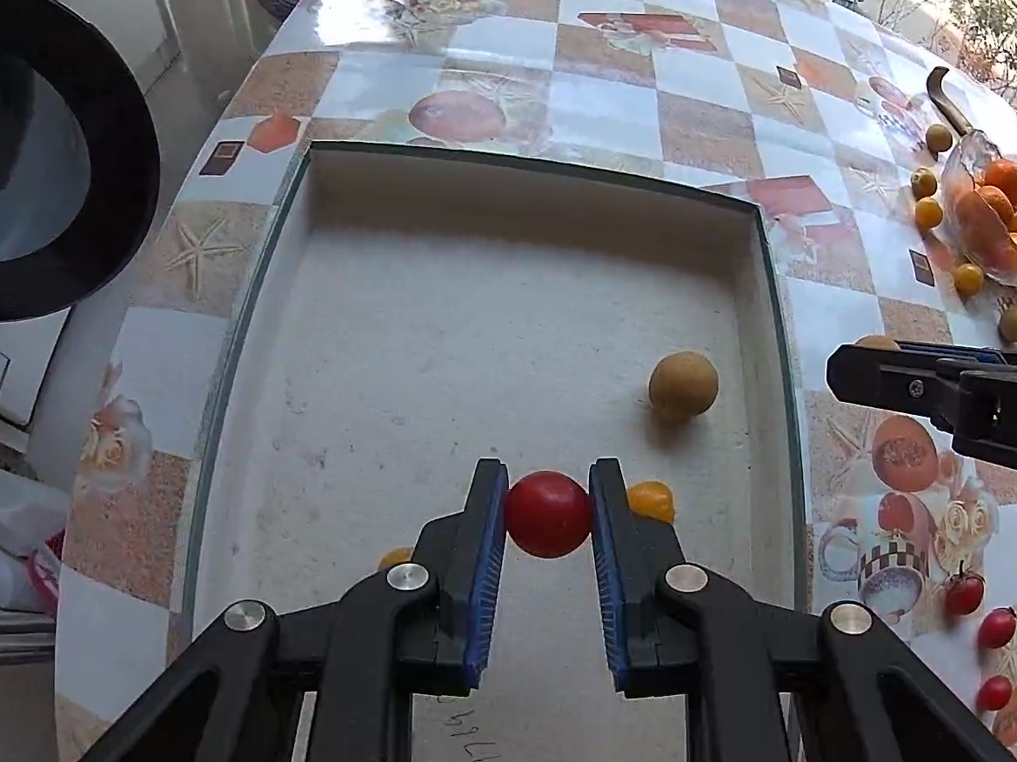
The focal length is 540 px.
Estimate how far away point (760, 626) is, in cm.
6.2
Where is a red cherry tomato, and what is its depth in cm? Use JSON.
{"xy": [545, 505], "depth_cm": 10.4}
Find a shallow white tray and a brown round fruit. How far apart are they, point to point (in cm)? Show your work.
Shallow white tray: at (449, 310), depth ≈ 22.2 cm
Brown round fruit: at (681, 380), depth ≈ 19.9 cm
Difference across the image ≈ 9.6 cm
Depth difference = 22.2 - 19.9 = 2.3 cm
Distance = √(difference across the image² + depth difference²) = √(9.6² + 2.3²) = 9.9 cm
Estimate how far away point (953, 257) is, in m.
0.303
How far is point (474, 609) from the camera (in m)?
0.071
